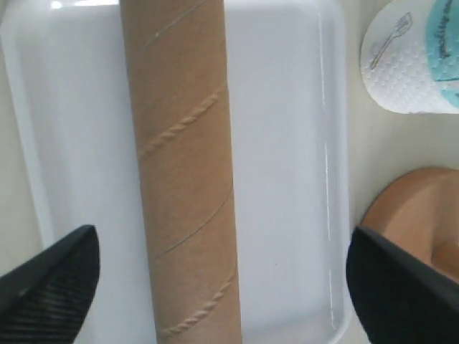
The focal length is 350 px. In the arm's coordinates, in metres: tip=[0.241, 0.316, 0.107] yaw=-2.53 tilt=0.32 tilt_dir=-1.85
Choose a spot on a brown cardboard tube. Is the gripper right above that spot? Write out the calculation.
Brown cardboard tube: at (183, 165)
Where the gripper would land: (198, 206)
Offset right in the image ≈ -0.008 m
Offset up in the image ≈ 0.020 m
Image right, in the arm's axes = (cos(yaw), sin(yaw)) = (cos(-2.53), sin(-2.53)) = (-0.819, -0.574)
Image up, in the arm's axes = (-sin(yaw), cos(yaw)) = (0.574, -0.819)
Move = offset right · image right + offset up · image up = -0.008 · (-0.819, -0.574) + 0.020 · (0.574, -0.819) = (0.018, -0.012) m
Goal = tip + move = (0.241, 0.316) + (0.018, -0.012) = (0.259, 0.304) m
Length of the move = √(0.018² + (-0.012)²) = 0.022 m
Lined up (within 0.02 m)? 0.022 ≥ 0.02, so no
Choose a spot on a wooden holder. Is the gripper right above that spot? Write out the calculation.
Wooden holder: at (416, 216)
Where the gripper would land: (198, 206)
Offset right in the image ≈ 0.164 m
Offset up in the image ≈ -0.027 m
Image right, in the arm's axes = (cos(yaw), sin(yaw)) = (cos(-2.53), sin(-2.53)) = (-0.819, -0.574)
Image up, in the arm's axes = (-sin(yaw), cos(yaw)) = (0.574, -0.819)
Move = offset right · image right + offset up · image up = 0.164 · (-0.819, -0.574) + (-0.027) · (0.574, -0.819) = (-0.150, -0.072) m
Goal = tip + move = (0.241, 0.316) + (-0.150, -0.072) = (0.091, 0.244) m
Length of the move = √((-0.150)² + (-0.072)²) = 0.166 m
Lined up (within 0.02 m)? 0.166 ≥ 0.02, so no
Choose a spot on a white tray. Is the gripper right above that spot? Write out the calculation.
White tray: at (287, 143)
Where the gripper would land: (198, 206)
Offset right in the image ≈ 0.072 m
Offset up in the image ≈ 0.023 m
Image right, in the arm's axes = (cos(yaw), sin(yaw)) = (cos(-2.53), sin(-2.53)) = (-0.819, -0.574)
Image up, in the arm's axes = (-sin(yaw), cos(yaw)) = (0.574, -0.819)
Move = offset right · image right + offset up · image up = 0.072 · (-0.819, -0.574) + 0.023 · (0.574, -0.819) = (-0.046, -0.060) m
Goal = tip + move = (0.241, 0.316) + (-0.046, -0.060) = (0.195, 0.256) m
Length of the move = √((-0.046)² + (-0.060)²) = 0.076 m
Lined up (within 0.02 m)? 0.076 ≥ 0.02, so no
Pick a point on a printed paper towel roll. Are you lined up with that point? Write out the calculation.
Printed paper towel roll: at (412, 58)
Where the gripper would land: (198, 206)
Offset right in the image ≈ 0.121 m
Offset up in the image ≈ 0.075 m
Image right, in the arm's axes = (cos(yaw), sin(yaw)) = (cos(-2.53), sin(-2.53)) = (-0.819, -0.574)
Image up, in the arm's axes = (-sin(yaw), cos(yaw)) = (0.574, -0.819)
Move = offset right · image right + offset up · image up = 0.121 · (-0.819, -0.574) + 0.075 · (0.574, -0.819) = (-0.056, -0.131) m
Goal = tip + move = (0.241, 0.316) + (-0.056, -0.131) = (0.185, 0.185) m
Length of the move = √((-0.056)² + (-0.131)²) = 0.142 m
Lined up (within 0.02 m)? 0.142 ≥ 0.02, so no
